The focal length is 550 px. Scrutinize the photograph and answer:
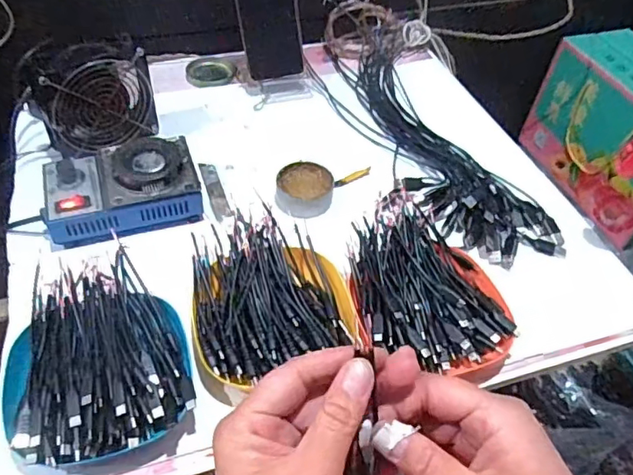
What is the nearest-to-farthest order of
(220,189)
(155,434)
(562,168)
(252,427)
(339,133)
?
(252,427) → (155,434) → (220,189) → (339,133) → (562,168)

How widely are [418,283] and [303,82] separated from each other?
0.377 m

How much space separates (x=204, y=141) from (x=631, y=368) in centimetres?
75.3

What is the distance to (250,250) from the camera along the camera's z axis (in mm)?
506

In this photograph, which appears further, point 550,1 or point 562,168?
point 562,168

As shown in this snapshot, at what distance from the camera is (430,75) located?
0.788 metres

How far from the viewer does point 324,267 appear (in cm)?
51.8

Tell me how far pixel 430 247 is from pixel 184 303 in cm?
23.6

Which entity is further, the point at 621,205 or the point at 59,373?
the point at 621,205

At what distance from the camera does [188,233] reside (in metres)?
0.528

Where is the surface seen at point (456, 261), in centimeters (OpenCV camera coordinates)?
(13.5, 2.3, 52.8)

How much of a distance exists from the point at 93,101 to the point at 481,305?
0.459 m

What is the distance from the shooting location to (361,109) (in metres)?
0.736

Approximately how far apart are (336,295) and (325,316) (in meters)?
0.026

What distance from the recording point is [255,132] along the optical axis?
0.688 metres

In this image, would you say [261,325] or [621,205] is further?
[621,205]

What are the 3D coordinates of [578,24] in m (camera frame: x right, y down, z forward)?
(0.463, -0.376, 0.968)

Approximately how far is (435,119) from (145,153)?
1.248 ft

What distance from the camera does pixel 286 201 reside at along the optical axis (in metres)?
0.598

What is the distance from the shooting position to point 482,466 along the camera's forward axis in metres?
0.266

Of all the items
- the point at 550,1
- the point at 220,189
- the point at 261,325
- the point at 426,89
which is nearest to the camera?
the point at 261,325

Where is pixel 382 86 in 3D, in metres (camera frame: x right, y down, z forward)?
(0.093, -0.212, 0.769)

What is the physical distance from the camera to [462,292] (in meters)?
0.499
